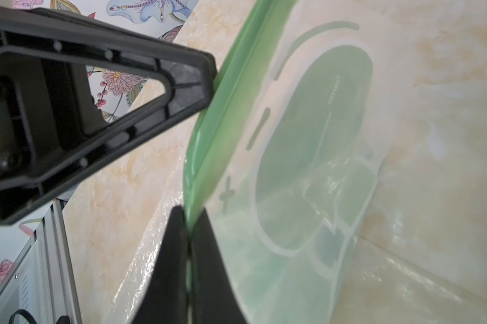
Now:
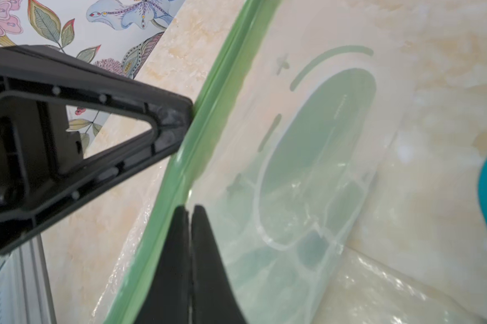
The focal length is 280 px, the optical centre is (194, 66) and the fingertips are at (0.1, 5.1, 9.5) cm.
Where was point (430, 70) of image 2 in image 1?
[467, 61]
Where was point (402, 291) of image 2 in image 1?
[434, 293]
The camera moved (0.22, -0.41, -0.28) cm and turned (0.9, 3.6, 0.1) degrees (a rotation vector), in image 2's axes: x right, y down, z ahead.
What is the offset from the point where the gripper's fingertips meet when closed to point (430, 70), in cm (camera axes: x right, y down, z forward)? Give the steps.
Same point in image 1: (467, 61)
Lens distortion: small
Corrected for the turn = (467, 61) rotated by (-0.9, -3.6, -0.1) degrees = (435, 65)
Parallax in x = 435 - 430 = 5 px, too small to triangulate
Depth by eye ≈ 25.1 cm
Right of the camera = (x - centre x) × depth / focal length = (430 - 194) × 25.1 / 280 = 21.2 cm
Down from the camera = (y - centre y) × depth / focal length = (70 - 66) × 25.1 / 280 = 0.4 cm
Offset = (right, down, depth) - fingertips = (21.2, 0.4, 25.1) - (0.1, 5.1, 9.5) = (21.1, -4.7, 15.6) cm
If I closed now, would that point be between the fingertips? no
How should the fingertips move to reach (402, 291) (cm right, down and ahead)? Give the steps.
Same point in image 1: (434, 293)
Lens distortion: small
Corrected for the turn = (434, 293) rotated by (-0.9, -3.6, -0.1) degrees = (408, 288)
Parallax in x = 408 - 402 = 6 px, too small to triangulate
Depth by eye ≈ 20.0 cm
Right of the camera ≈ 14.9 cm
Down from the camera ≈ 15.0 cm
Offset = (right, down, depth) - fingertips = (14.9, 15.0, 20.0) - (0.1, 5.1, 9.5) = (14.8, 9.9, 10.5) cm
If I closed now, would that point be between the fingertips? no
